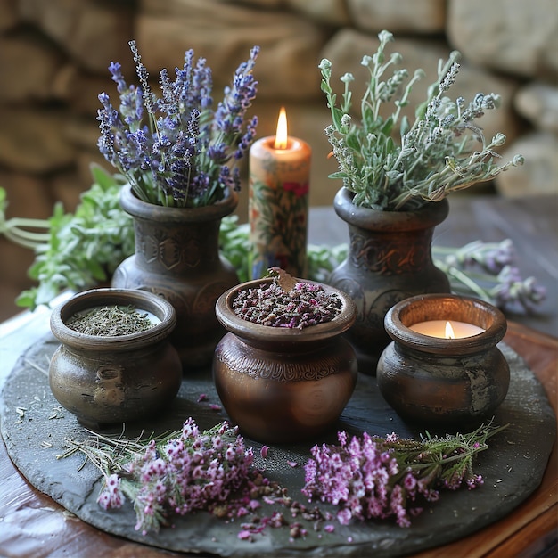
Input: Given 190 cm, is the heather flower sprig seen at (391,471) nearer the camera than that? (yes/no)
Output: yes
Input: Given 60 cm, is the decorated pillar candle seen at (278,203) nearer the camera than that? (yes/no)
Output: no
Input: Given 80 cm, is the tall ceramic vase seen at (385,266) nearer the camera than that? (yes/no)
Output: no
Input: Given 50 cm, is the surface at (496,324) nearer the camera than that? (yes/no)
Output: no
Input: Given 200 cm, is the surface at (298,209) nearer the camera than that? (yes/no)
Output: yes
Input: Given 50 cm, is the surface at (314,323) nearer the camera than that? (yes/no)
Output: no
